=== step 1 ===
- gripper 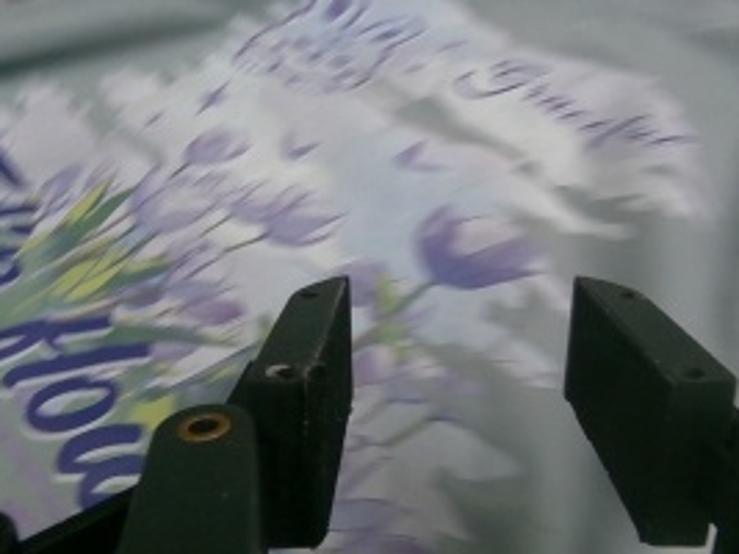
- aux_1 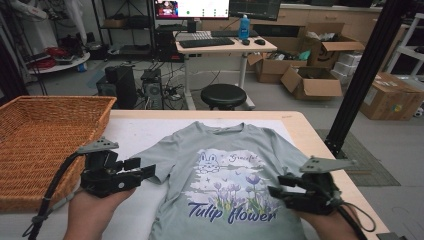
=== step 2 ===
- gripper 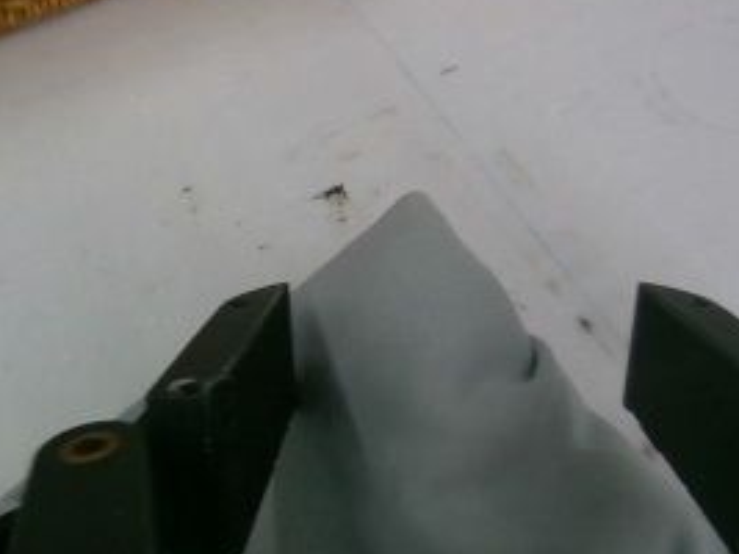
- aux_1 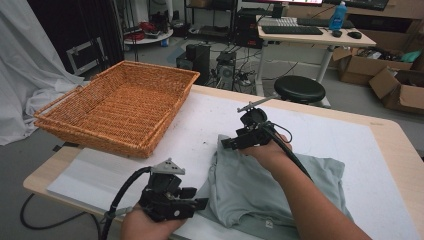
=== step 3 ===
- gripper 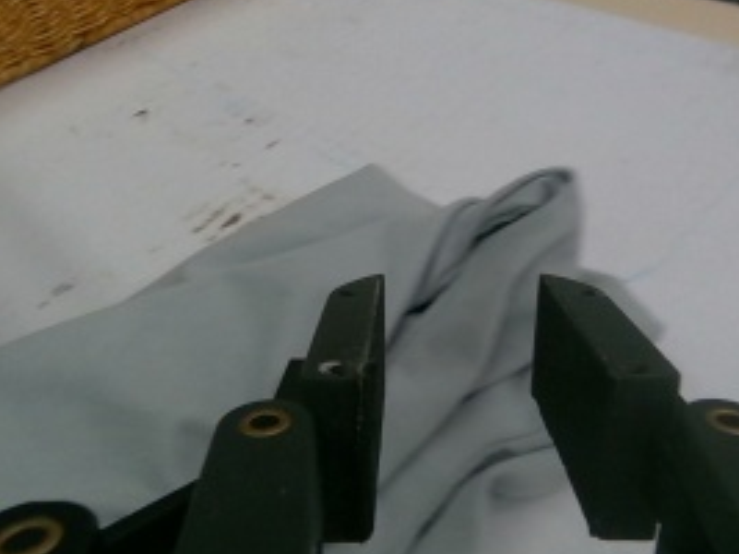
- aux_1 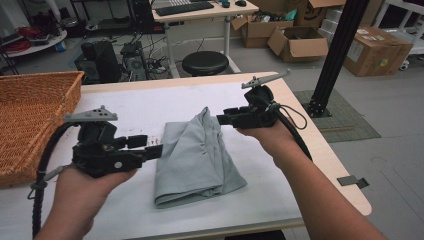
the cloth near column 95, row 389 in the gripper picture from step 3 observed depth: 9 inches
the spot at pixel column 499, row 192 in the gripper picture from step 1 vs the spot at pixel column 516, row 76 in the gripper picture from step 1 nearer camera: the spot at pixel column 499, row 192 in the gripper picture from step 1
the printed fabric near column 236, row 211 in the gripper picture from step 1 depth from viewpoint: 7 inches
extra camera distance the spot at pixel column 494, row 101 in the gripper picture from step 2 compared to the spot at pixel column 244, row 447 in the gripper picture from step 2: 4 inches
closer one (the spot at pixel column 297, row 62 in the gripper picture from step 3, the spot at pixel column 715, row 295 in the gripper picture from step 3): the spot at pixel column 715, row 295 in the gripper picture from step 3
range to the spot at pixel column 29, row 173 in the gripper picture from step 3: 14 inches
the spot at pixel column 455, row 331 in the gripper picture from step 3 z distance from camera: 8 inches
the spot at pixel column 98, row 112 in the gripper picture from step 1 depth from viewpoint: 9 inches
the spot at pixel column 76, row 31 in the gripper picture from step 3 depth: 18 inches
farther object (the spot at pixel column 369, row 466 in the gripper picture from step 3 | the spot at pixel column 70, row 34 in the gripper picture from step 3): the spot at pixel column 70, row 34 in the gripper picture from step 3
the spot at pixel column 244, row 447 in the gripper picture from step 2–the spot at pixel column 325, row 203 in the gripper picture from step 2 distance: 4 inches
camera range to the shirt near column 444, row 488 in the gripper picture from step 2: 4 inches
